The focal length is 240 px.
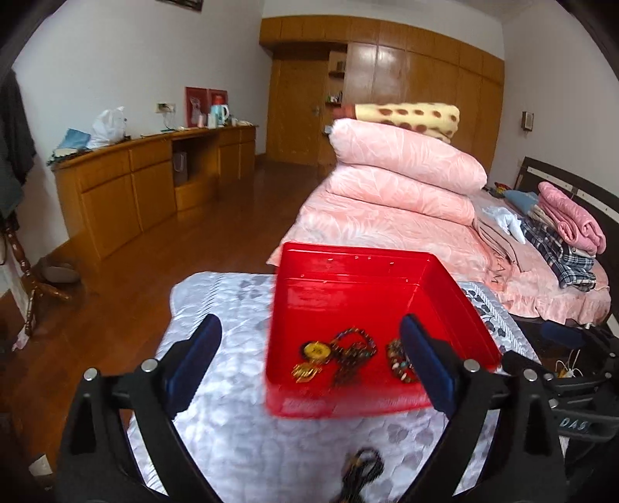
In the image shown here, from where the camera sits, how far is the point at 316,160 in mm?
3721

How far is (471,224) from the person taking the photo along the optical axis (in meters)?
0.852

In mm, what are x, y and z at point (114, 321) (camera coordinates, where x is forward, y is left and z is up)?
(749, 861, -295)

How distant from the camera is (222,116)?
1.876 m

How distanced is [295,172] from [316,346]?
314.7cm

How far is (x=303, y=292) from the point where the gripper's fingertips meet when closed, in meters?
0.227

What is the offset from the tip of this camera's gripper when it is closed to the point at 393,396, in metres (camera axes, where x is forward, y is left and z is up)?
(0.037, -0.070, -0.085)

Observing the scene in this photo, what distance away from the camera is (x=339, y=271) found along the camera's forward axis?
1.230ft

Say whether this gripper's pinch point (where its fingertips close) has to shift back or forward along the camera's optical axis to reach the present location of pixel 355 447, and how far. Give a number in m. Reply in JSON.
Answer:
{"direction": "forward", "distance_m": 0.036}

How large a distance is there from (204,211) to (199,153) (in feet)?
2.200

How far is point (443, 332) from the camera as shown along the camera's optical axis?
29.8 centimetres

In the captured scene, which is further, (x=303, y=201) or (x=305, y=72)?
(x=305, y=72)

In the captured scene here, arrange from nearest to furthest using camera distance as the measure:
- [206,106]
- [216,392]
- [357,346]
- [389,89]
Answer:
1. [216,392]
2. [357,346]
3. [206,106]
4. [389,89]

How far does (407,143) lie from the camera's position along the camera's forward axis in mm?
757

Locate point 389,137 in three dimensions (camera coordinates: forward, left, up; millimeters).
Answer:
(766, -289, 430)

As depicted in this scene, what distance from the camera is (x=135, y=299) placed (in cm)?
88.0

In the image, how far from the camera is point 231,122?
2.073m

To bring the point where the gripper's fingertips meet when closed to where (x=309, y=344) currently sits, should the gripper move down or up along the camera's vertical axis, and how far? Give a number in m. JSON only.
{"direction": "down", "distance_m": 0.070}

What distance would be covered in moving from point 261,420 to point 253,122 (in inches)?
149.69

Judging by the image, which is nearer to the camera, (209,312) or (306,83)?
(209,312)

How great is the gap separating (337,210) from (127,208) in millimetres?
1252

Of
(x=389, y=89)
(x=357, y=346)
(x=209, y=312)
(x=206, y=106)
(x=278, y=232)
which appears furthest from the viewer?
(x=389, y=89)

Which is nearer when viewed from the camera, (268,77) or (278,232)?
(278,232)

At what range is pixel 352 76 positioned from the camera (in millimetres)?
2547

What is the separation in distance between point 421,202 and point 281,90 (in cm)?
362.7

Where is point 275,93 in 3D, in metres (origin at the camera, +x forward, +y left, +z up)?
(3.325, 0.595, 2.714)

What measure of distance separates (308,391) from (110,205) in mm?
1457
